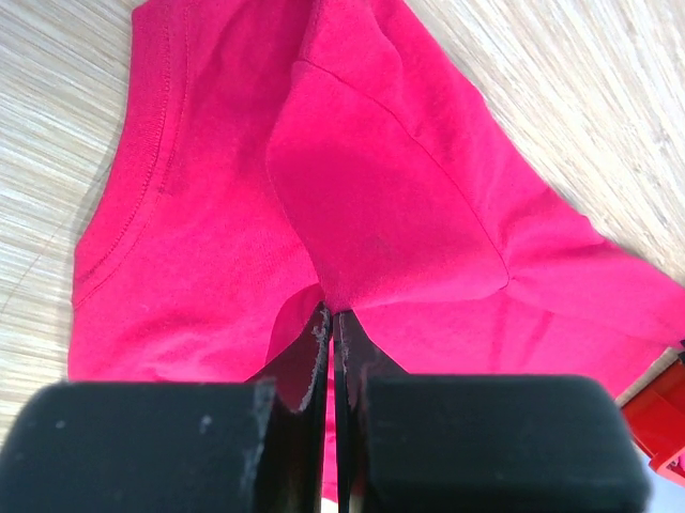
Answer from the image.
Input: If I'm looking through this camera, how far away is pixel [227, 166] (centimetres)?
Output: 20.7cm
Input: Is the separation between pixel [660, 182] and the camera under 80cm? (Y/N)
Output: Y
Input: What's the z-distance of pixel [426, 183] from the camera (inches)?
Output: 9.6in
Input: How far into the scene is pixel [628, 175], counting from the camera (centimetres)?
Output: 32.3cm
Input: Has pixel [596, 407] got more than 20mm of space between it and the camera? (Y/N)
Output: Y
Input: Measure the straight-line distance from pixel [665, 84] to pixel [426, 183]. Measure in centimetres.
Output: 19.4cm
